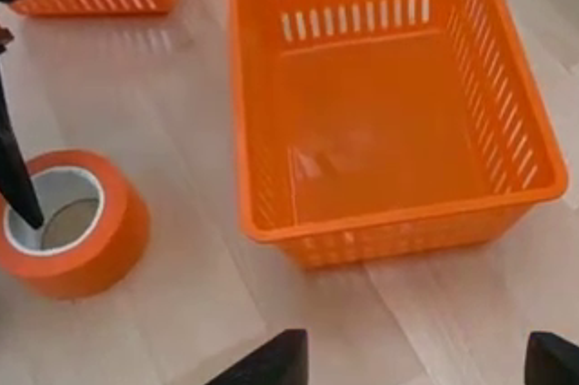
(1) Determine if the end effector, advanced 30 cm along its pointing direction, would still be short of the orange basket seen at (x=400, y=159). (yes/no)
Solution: No
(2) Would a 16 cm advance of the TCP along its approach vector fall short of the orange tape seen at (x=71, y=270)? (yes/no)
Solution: No
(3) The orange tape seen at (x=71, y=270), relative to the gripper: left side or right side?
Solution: Left
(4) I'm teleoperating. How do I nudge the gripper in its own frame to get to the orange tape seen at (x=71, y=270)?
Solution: Left 12.9 cm, down 3.0 cm and forward 12.0 cm
